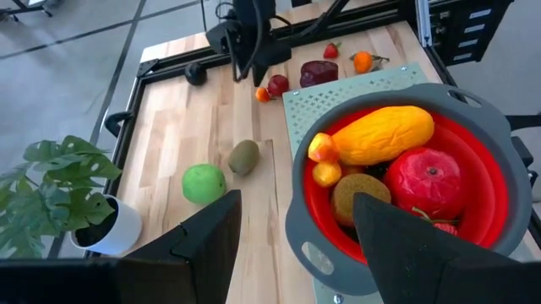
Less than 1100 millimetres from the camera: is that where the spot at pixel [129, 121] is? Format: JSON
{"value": true}
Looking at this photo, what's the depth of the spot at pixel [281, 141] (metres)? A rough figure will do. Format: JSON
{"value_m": 0.57}
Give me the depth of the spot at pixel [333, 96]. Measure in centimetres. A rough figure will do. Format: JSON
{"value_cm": 43}
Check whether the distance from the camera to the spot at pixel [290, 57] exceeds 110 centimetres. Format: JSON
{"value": false}
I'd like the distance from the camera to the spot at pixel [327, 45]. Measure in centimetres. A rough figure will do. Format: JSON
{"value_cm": 70}
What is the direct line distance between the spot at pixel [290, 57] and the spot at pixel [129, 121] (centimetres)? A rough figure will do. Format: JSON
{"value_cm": 45}
